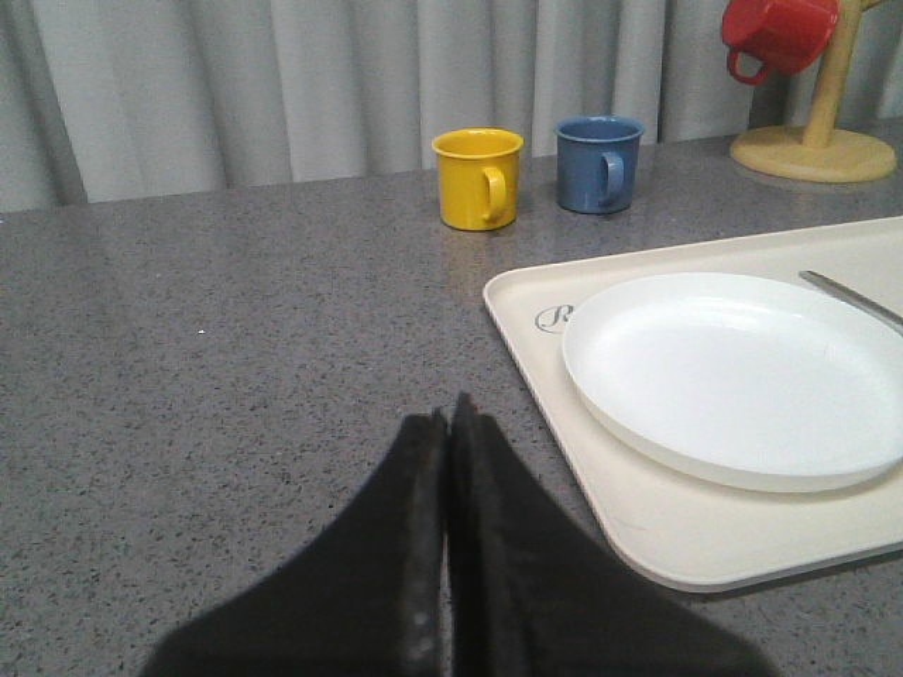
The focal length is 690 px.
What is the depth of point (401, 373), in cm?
40.9
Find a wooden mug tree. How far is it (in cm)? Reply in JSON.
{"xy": [816, 151], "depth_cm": 70.4}
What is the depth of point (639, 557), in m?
0.277
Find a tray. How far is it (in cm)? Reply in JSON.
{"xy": [694, 535], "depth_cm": 29.6}
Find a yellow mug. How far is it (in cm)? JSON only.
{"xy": [477, 155], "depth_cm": 55.0}
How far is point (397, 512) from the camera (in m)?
0.081
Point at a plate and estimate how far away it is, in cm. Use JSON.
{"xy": [744, 381], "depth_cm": 38.4}
